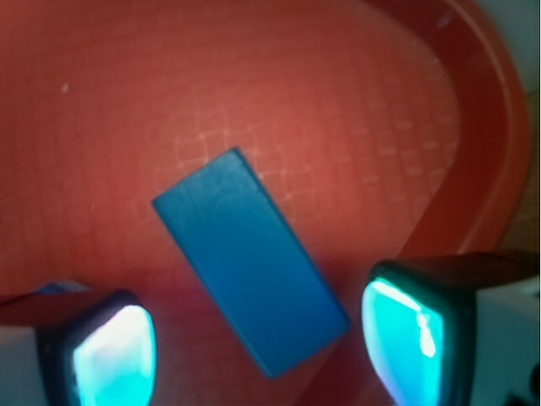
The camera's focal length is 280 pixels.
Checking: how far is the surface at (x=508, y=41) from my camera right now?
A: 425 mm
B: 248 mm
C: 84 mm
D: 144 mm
C
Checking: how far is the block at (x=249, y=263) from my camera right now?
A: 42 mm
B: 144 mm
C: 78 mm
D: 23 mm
C
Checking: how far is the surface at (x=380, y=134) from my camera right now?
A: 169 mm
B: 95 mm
B
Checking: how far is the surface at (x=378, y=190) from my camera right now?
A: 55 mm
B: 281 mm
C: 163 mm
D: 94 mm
D
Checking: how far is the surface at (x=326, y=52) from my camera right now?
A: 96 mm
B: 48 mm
A
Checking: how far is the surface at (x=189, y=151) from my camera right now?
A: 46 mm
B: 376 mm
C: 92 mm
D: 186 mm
C
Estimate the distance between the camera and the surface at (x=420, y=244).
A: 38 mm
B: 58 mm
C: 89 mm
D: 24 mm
C
